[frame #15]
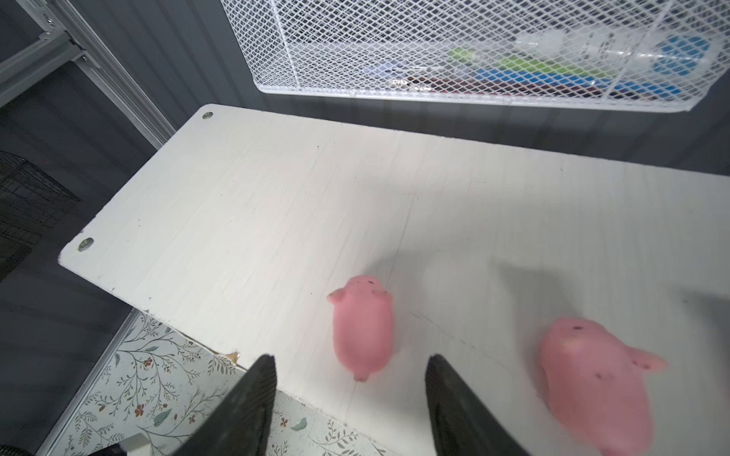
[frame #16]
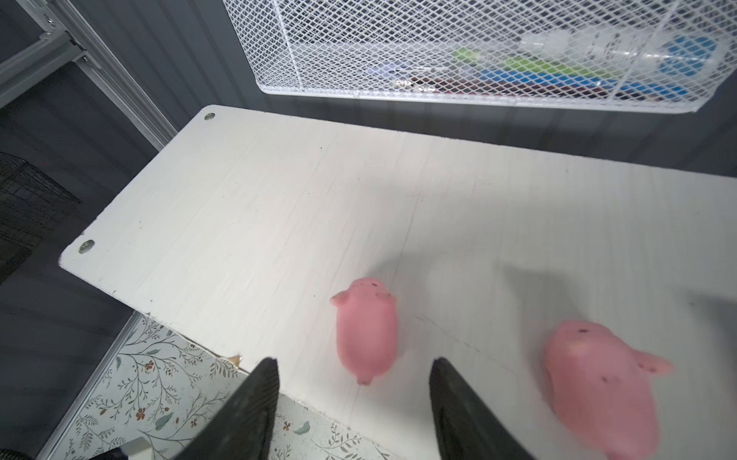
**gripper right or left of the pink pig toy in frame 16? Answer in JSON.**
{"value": "left"}

